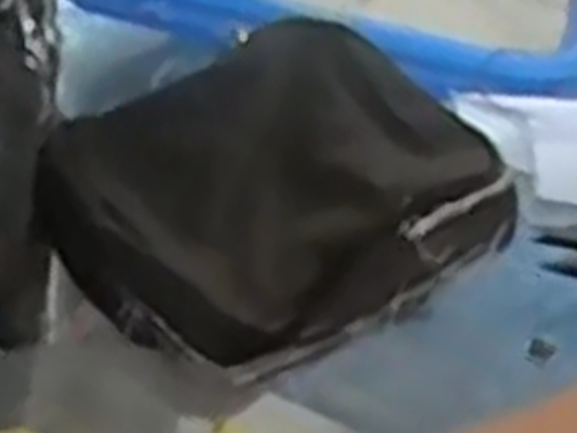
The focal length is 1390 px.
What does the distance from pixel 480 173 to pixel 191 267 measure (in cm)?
10.9

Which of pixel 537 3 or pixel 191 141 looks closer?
pixel 191 141

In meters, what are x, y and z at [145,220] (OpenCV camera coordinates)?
(-0.043, 0.001, 0.418)

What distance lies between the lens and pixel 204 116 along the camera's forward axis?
0.456 meters

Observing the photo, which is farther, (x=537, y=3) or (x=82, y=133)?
(x=537, y=3)

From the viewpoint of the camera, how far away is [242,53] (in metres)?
0.480

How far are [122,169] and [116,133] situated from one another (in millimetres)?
16

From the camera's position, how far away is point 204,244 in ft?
1.364

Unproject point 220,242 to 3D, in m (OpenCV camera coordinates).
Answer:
(-0.020, 0.008, 0.421)

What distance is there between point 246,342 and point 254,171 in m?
0.069

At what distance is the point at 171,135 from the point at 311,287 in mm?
71

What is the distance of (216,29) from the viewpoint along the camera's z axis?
20.88 inches

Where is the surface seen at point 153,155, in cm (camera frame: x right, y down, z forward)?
(-4.3, -1.9, 44.1)

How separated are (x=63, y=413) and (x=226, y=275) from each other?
62 mm

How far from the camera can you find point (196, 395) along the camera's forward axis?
39.5 centimetres

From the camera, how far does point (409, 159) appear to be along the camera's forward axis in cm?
45.6

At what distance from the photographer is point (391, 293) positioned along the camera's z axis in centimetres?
42.7

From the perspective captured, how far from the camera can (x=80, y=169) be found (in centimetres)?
42.4

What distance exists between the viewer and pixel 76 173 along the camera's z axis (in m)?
0.424

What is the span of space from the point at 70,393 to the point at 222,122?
0.108 m

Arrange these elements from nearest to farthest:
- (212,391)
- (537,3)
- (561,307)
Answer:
(212,391), (561,307), (537,3)

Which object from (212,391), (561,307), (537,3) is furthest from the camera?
(537,3)

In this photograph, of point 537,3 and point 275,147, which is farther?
point 537,3
